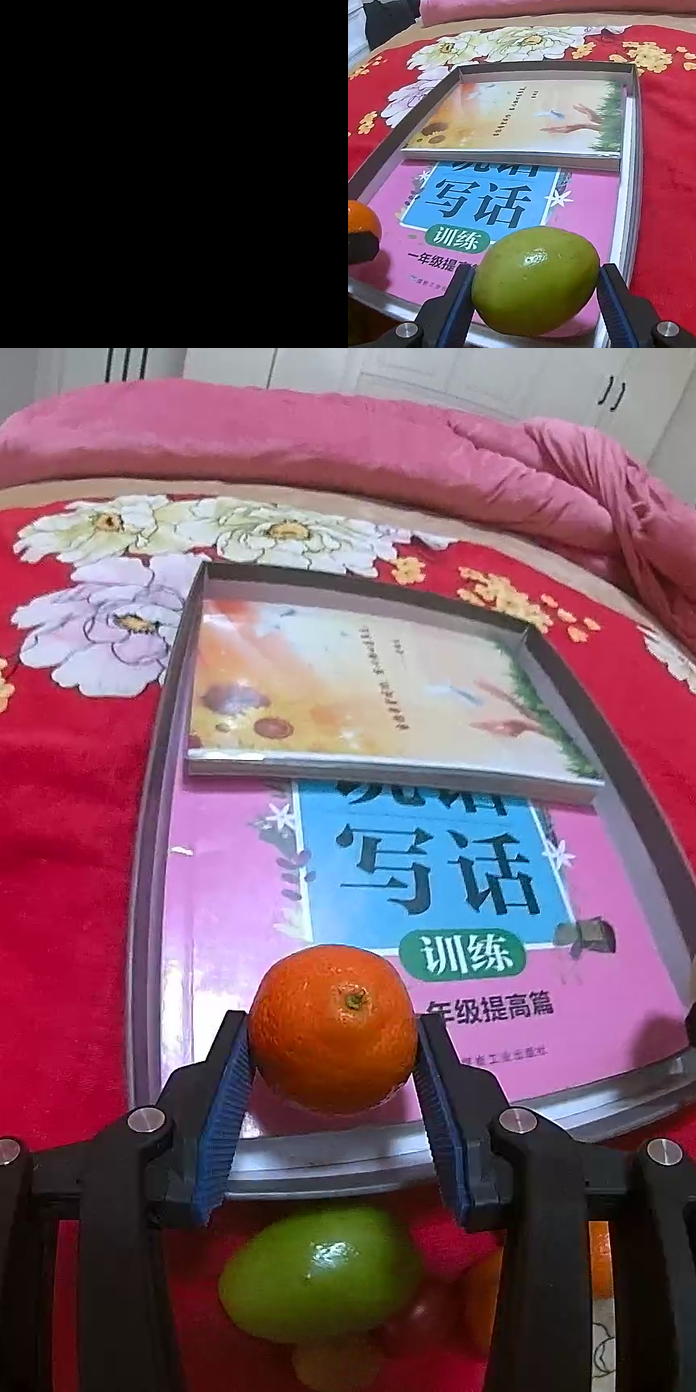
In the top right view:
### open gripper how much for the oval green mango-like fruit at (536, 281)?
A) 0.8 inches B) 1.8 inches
B

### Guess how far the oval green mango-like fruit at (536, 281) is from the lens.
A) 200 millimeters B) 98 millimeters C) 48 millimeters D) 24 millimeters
B

